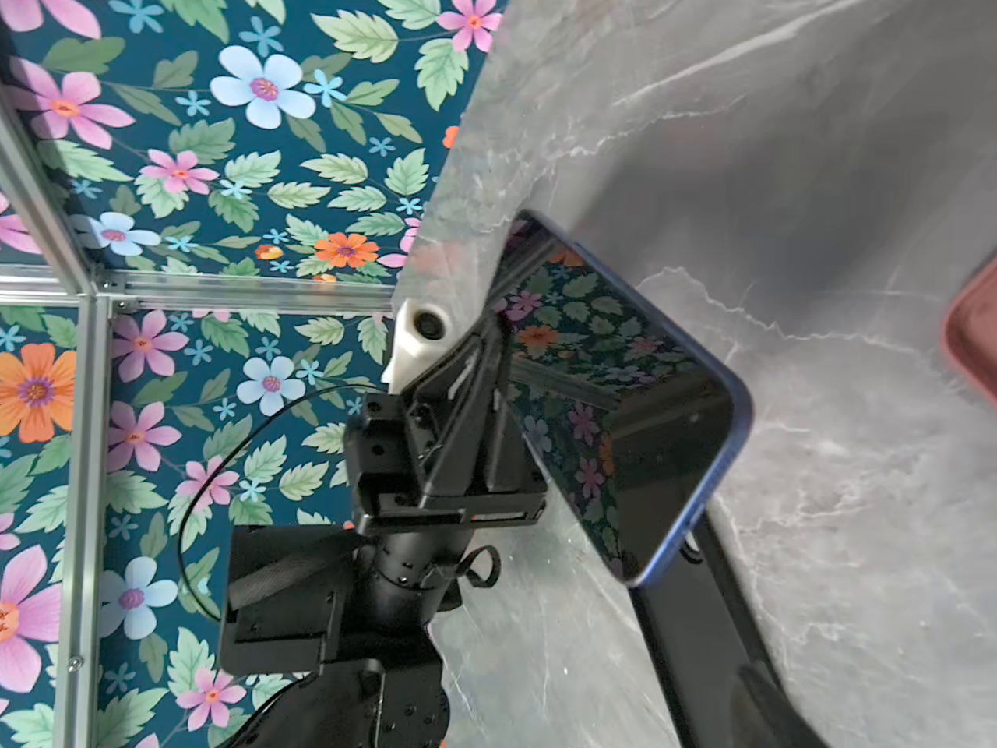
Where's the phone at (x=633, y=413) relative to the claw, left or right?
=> Right.
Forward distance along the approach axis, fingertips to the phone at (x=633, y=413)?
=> 84 millimeters.
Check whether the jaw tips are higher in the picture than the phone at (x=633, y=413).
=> No.
